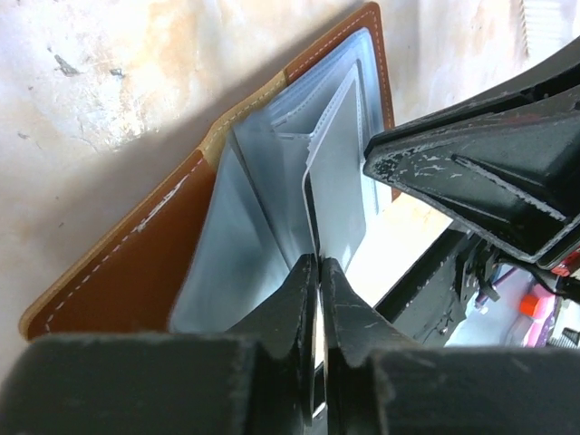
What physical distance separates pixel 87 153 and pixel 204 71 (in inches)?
1.58

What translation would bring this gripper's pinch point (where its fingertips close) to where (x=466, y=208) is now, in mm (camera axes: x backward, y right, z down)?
(-8, 62, -23)

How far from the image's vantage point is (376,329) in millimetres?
79

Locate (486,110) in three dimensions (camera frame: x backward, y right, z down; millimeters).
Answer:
(-143, 74, -41)

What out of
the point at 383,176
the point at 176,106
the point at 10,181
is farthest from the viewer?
the point at 383,176

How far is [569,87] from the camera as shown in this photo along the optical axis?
0.13 metres

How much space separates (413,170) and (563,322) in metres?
1.35

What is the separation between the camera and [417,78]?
0.20 m

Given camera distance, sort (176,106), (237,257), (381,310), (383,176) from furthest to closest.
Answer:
(381,310) → (383,176) → (237,257) → (176,106)

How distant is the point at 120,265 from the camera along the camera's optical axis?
0.11 m

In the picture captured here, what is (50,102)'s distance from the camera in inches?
3.63

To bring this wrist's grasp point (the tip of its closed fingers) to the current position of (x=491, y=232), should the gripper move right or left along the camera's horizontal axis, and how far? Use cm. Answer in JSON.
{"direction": "right", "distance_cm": 7.2}

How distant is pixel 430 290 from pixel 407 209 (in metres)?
0.11

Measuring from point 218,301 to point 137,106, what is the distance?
0.07 metres

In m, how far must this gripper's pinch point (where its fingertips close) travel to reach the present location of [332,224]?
0.02

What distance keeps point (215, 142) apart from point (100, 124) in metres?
0.03

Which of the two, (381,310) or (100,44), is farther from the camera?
(381,310)

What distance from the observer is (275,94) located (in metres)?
0.13

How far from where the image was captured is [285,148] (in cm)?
12.4

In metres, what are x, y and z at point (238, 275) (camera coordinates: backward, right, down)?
(-0.136, -0.017, 0.020)

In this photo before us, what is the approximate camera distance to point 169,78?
0.11 m

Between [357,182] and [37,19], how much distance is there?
11.7 cm

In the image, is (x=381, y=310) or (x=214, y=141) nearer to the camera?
(x=214, y=141)

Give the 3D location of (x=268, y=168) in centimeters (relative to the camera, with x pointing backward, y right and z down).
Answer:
(-13.0, -0.7, -1.6)

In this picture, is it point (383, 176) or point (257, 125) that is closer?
point (257, 125)

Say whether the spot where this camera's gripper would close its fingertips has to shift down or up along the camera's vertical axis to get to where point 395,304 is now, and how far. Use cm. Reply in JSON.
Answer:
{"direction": "down", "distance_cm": 4.6}

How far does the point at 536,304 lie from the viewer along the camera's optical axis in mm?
690
